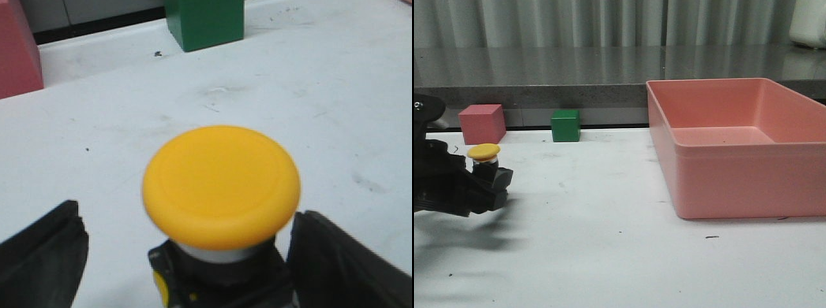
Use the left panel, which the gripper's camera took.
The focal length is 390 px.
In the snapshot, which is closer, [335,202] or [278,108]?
[335,202]

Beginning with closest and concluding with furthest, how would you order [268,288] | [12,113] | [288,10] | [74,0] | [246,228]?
[246,228] → [268,288] → [12,113] → [74,0] → [288,10]

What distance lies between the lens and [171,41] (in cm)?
30.2

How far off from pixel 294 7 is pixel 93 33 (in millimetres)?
174

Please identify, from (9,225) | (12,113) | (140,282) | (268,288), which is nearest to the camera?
(268,288)

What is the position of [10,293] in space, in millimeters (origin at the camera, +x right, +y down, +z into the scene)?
(-39, 28, 78)

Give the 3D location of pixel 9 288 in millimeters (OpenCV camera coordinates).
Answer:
(-39, 27, 77)

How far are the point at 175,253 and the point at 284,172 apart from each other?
0.043 metres

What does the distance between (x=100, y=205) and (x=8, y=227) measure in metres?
0.042

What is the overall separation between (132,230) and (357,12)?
0.857 ft

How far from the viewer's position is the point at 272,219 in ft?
0.271

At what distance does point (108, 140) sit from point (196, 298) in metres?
0.134

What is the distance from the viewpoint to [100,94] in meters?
0.254

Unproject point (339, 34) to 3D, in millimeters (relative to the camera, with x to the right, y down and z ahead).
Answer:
(101, -91, 296)

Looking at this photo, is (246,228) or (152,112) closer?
(246,228)

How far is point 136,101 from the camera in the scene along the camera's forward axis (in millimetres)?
246

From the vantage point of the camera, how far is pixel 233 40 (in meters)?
0.294

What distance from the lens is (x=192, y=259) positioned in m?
0.097

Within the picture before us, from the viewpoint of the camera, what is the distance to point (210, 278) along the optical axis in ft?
0.331

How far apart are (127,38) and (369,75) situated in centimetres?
18.2

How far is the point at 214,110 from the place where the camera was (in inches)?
9.27

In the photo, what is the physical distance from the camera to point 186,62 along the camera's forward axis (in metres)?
0.279

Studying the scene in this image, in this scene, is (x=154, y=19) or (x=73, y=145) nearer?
(x=73, y=145)
